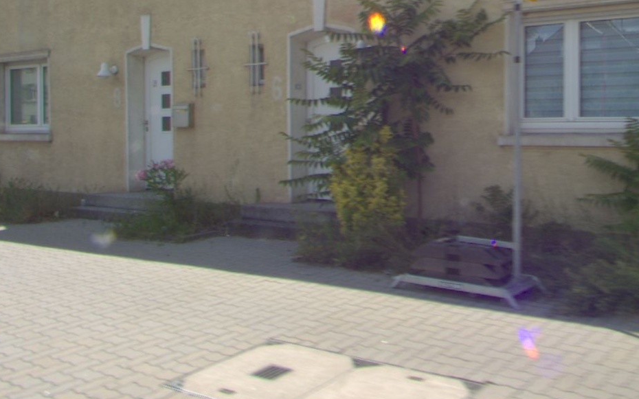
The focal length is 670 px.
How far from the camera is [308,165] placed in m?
9.44

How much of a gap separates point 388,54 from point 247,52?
2929 mm

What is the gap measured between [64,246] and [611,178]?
6254 mm

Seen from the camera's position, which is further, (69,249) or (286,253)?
(69,249)

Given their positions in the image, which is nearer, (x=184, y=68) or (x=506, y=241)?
(x=506, y=241)

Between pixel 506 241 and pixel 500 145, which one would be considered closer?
pixel 506 241

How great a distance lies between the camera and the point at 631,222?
5.65 meters

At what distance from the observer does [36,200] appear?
11.3m

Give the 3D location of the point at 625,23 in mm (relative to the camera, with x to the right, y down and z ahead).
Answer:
(3170, -1746, 6499)

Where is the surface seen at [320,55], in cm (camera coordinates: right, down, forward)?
(2, -188, 925)

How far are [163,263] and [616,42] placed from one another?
5.15 metres

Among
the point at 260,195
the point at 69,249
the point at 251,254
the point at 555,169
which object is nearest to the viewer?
the point at 555,169

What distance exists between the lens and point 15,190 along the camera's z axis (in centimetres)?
1219

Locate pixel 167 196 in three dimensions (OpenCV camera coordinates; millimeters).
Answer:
(-1916, -51, 9272)

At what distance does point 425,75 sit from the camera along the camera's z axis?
23.5 ft

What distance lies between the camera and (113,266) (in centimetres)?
724

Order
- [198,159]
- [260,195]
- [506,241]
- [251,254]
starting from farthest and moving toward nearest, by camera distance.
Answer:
[198,159]
[260,195]
[251,254]
[506,241]

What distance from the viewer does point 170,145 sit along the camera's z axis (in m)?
11.4

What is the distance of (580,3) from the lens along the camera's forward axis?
648 centimetres

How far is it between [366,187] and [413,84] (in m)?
1.28

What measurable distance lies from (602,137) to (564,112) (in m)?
0.67

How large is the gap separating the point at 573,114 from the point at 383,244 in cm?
245

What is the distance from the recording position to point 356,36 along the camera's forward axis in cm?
811
